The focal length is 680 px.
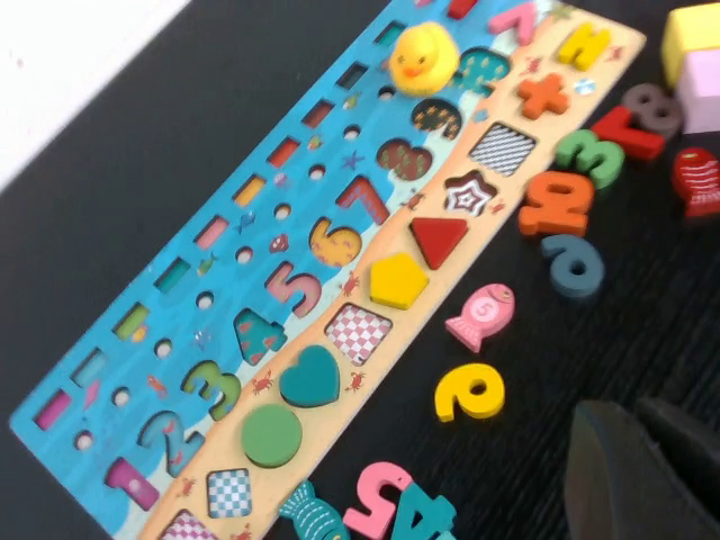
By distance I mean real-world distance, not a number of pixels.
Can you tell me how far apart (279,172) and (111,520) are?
244mm

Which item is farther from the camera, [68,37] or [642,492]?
[68,37]

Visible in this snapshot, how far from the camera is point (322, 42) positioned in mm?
544

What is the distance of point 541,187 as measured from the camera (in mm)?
421

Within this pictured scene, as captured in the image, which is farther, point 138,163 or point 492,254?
point 138,163

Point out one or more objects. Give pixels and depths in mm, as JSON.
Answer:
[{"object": "red triangle", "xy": [439, 239], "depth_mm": 422}, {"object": "green circle", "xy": [271, 434], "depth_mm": 387}, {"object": "teal heart", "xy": [309, 377], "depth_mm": 399}, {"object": "orange plus", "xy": [542, 95], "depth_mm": 457}]

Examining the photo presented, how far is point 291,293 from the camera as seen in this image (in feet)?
1.414

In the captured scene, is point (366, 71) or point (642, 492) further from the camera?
point (366, 71)

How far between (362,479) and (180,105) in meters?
0.333

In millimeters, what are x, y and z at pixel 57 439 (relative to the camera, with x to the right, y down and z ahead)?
(-185, 99, 420)

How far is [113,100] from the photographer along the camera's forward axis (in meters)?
0.560

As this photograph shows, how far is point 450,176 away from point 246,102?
0.589ft

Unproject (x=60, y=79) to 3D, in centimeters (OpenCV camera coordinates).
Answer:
(-23.6, -15.4, 53.9)

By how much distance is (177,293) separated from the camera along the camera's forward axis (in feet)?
1.483

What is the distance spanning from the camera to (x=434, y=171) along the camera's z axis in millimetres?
452

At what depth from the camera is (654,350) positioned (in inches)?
14.46

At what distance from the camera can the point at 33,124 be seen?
1.759 feet

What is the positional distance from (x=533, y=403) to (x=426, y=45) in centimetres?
25.0
